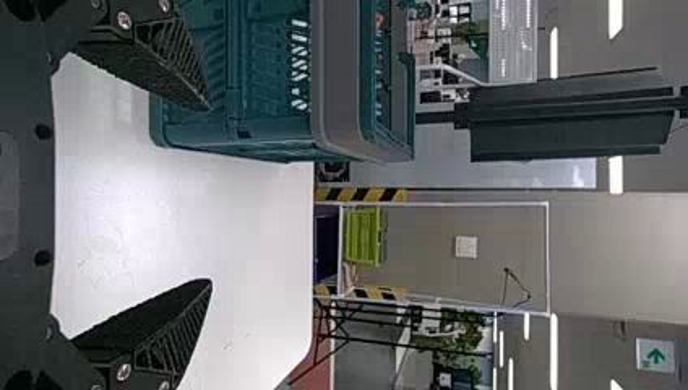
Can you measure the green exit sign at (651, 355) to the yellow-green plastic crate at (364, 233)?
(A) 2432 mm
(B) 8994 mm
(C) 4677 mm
A

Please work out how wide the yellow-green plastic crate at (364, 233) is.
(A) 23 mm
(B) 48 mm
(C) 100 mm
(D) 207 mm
D

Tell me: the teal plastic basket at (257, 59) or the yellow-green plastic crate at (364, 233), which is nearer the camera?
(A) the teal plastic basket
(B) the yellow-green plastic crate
A

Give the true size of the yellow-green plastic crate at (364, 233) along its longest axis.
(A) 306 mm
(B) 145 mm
A

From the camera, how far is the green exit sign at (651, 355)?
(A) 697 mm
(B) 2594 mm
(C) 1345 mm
B

